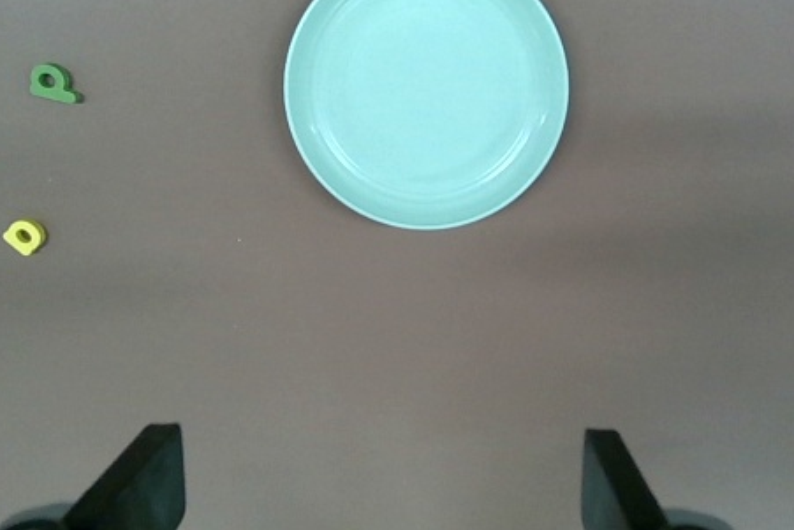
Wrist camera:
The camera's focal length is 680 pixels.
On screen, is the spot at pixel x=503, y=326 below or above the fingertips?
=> Above.
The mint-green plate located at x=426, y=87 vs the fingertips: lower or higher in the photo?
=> Higher.
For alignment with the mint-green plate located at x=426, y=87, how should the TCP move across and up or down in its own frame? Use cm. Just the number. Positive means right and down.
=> 0.9, -10.0
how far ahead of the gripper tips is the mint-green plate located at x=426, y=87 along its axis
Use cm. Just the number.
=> 34.4
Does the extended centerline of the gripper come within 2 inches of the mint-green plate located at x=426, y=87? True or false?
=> False.
